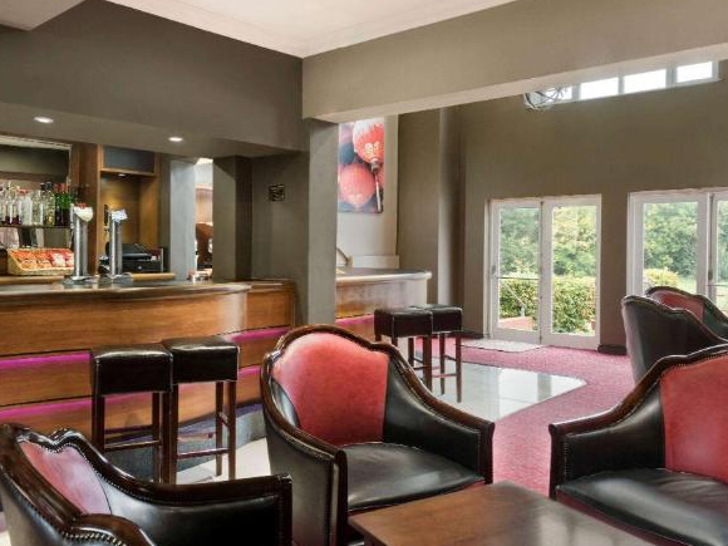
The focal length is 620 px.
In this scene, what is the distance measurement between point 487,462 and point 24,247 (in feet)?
18.1

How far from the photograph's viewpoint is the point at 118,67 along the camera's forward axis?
3.79 m

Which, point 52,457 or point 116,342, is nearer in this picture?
point 52,457

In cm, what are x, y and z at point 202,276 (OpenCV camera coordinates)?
(-138, 3, 524)

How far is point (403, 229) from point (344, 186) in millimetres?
1392

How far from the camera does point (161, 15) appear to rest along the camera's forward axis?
3958 millimetres

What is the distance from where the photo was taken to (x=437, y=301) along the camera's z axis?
983cm

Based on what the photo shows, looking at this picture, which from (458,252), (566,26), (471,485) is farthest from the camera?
(458,252)

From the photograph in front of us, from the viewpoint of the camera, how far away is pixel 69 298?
3549mm

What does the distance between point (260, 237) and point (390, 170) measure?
508cm

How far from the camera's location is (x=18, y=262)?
5944 millimetres

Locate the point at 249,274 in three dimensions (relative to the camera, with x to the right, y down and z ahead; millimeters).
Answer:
(-1033, 4, 5522)

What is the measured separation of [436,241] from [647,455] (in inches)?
280

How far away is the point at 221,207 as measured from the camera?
5499 millimetres

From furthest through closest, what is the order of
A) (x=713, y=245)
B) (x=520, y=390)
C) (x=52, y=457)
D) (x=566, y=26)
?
(x=713, y=245), (x=520, y=390), (x=566, y=26), (x=52, y=457)

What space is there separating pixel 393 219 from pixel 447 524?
27.4 feet

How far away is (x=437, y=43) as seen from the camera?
4.09m

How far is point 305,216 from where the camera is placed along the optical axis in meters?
4.98

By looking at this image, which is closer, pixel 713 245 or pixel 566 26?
pixel 566 26

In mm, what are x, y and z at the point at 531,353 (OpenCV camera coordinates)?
(2241, 1068, 8582)

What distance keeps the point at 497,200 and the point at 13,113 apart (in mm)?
7503

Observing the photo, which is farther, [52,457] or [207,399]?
[207,399]

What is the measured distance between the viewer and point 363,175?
959cm
